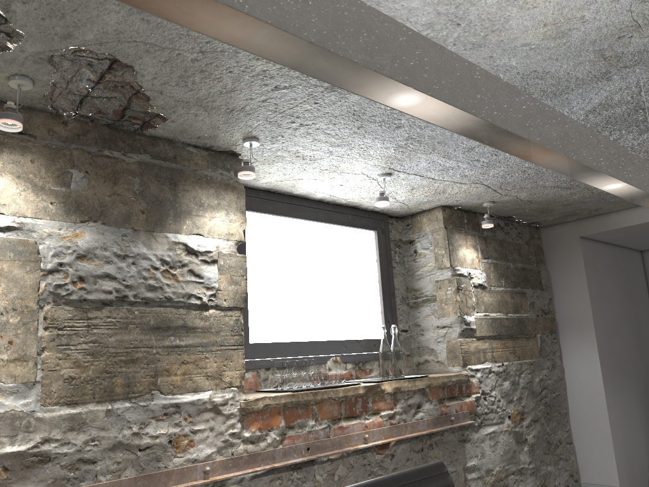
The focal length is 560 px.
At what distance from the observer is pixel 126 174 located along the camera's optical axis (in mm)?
2194

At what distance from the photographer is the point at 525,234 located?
4.37m

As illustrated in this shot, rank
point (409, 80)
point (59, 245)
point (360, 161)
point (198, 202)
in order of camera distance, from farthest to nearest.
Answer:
1. point (360, 161)
2. point (198, 202)
3. point (59, 245)
4. point (409, 80)

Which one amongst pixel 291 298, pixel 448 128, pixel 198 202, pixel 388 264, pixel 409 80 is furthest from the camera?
pixel 388 264

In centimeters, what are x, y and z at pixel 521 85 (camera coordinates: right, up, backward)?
(73, 59, -209)

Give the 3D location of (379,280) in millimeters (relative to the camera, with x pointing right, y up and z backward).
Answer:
(358, -242, -3674)

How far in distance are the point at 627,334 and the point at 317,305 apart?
116 inches

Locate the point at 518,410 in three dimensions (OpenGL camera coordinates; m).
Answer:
(1.32, -1.13, -3.81)

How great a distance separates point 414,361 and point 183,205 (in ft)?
6.76

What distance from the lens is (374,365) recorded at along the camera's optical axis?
3.48 metres

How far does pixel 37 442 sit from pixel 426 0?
70.4 inches

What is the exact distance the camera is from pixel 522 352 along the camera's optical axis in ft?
13.1

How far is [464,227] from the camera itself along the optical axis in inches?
150

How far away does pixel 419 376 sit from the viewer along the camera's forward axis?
10.4 feet

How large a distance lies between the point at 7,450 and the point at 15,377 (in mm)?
220

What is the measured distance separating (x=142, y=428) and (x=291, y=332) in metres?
1.18

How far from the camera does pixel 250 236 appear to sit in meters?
3.04

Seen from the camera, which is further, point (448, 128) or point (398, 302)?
point (398, 302)

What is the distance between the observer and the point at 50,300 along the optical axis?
1918 mm

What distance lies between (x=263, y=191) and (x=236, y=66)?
1.34m

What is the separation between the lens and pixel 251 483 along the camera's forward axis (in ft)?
7.53

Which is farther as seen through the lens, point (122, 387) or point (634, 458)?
point (634, 458)

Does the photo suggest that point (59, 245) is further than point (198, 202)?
No
